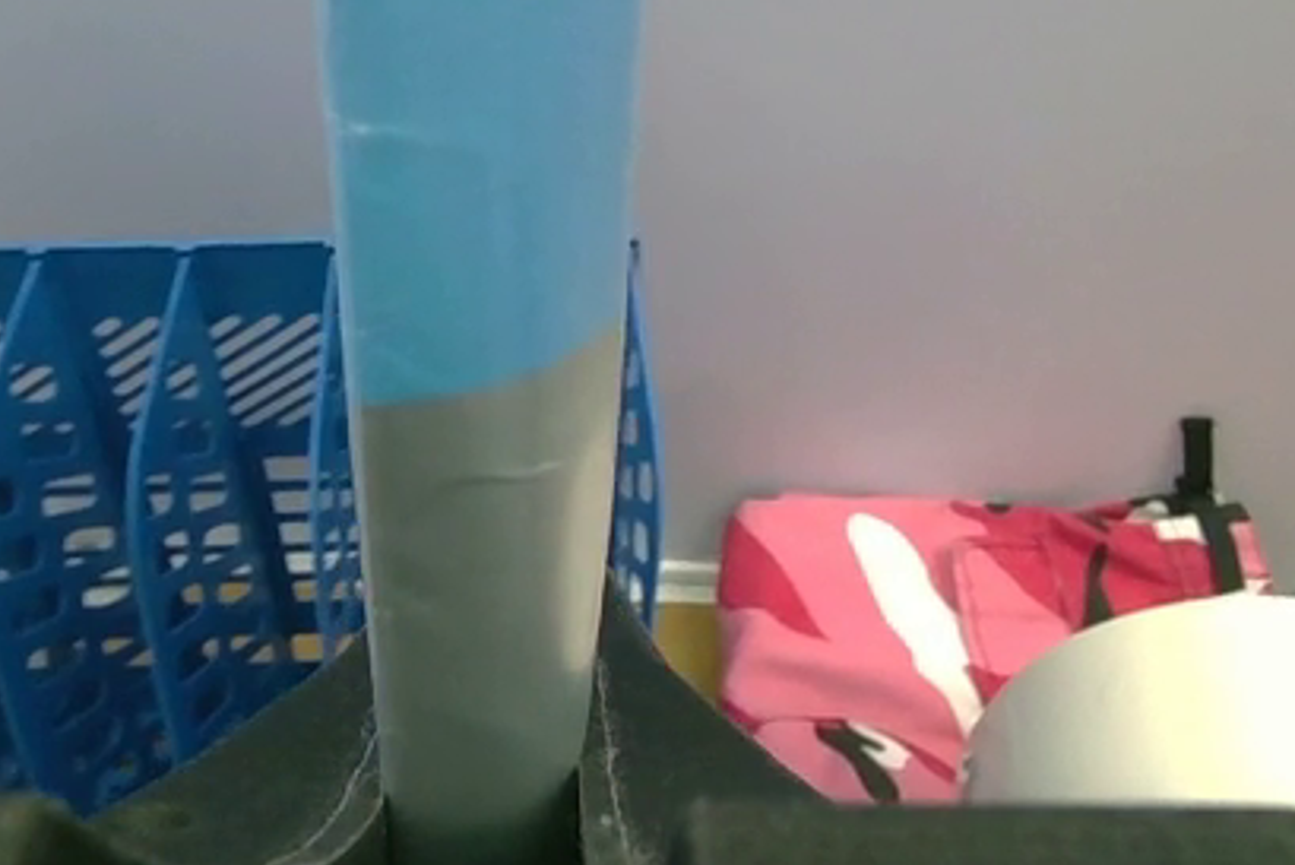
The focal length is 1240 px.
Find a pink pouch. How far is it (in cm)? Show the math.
Location: (875, 616)
Edge pixels: (725, 674), (1263, 573)
Apparent size = sqrt((1263 - 725)^2 + (674 - 573)^2) = 547 px
True size ≈ 28.5 cm
Depth = focal length * true size / apparent size = 1240 * 28.5 / 547 = 64.6 cm
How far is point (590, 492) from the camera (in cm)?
8.6
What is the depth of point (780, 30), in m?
0.497
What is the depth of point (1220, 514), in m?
0.644
